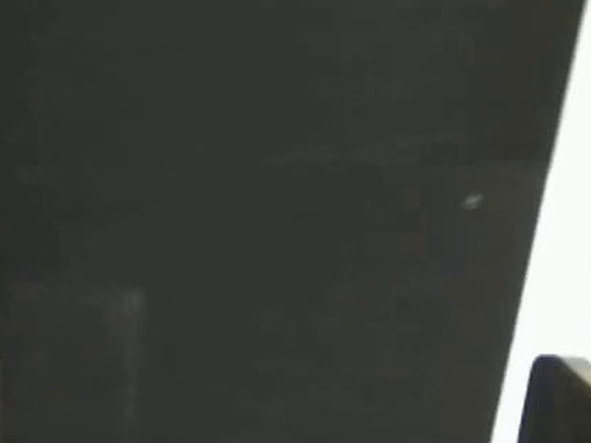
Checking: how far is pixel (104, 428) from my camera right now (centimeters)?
29.4 cm
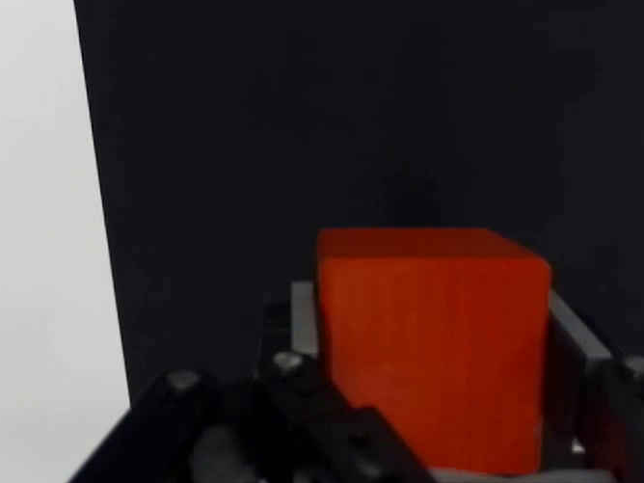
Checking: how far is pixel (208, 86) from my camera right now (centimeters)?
40.7 cm
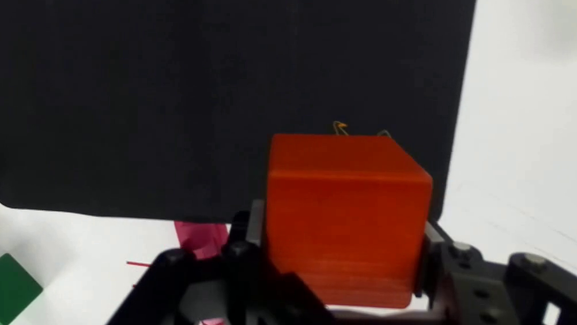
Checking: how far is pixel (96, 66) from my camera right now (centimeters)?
30.0 cm
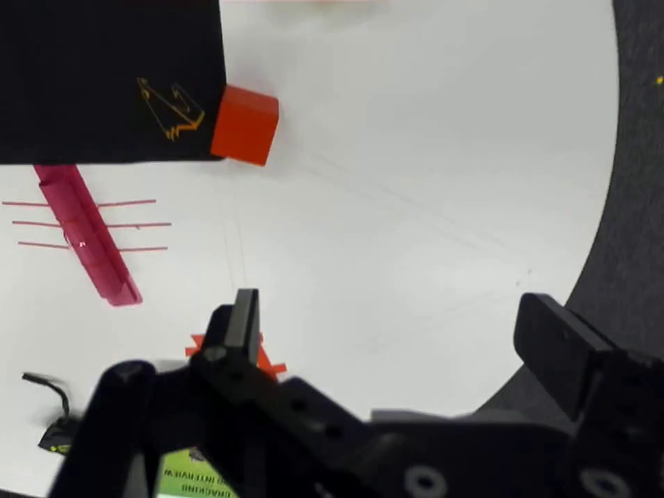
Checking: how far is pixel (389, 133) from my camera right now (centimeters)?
48.8 cm
